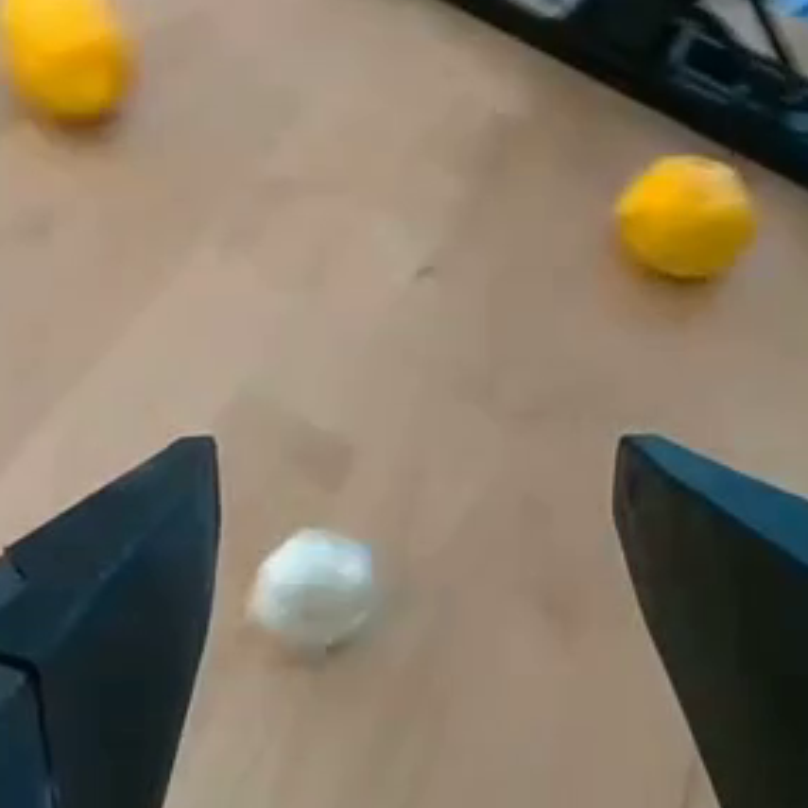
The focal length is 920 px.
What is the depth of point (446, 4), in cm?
50.6
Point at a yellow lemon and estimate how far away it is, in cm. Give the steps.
Position in the image: (681, 205)
Endpoints: (616, 218), (755, 218)
Span in pixels = 755 - 616 = 139 px
Real span ≈ 5.9 cm
Depth = focal length * real span / span in pixels = 920 * 5.9 / 139 = 39.1 cm
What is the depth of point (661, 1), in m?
0.468
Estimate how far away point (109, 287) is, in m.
0.340
